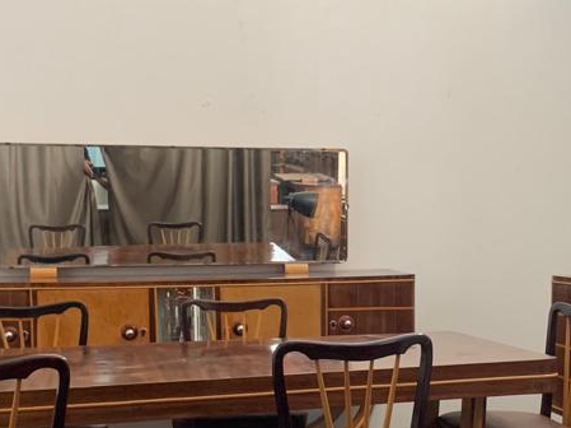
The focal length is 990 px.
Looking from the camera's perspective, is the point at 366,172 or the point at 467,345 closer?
the point at 467,345

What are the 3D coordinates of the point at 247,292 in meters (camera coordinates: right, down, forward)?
(-0.18, 0.37, 4.64)

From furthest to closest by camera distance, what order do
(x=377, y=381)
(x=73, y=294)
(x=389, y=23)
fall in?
(x=389, y=23), (x=73, y=294), (x=377, y=381)

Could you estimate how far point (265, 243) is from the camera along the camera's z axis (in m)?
5.04

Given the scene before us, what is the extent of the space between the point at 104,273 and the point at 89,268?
10cm

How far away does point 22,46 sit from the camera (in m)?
4.92

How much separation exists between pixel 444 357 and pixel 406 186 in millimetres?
2407

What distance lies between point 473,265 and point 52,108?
2.31 metres

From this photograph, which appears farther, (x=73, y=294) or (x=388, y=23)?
(x=388, y=23)

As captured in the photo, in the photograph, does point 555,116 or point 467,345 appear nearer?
point 467,345

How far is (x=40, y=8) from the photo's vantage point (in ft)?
16.2

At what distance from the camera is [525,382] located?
2.81 metres

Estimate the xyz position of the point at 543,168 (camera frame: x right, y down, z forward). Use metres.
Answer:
(1.43, -0.25, 5.42)

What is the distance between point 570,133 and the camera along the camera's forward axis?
545cm

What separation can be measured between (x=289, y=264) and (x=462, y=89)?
135 centimetres

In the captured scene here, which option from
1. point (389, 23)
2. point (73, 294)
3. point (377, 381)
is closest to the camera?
point (377, 381)

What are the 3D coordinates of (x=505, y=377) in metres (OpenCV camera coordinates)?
(0.64, 0.47, 2.79)

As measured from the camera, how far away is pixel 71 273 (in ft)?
15.8

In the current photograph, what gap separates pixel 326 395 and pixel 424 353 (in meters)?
0.29

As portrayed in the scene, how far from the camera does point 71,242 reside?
488cm

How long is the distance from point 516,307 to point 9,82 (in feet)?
9.37

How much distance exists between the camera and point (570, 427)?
327 cm

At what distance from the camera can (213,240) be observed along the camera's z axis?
4991 mm
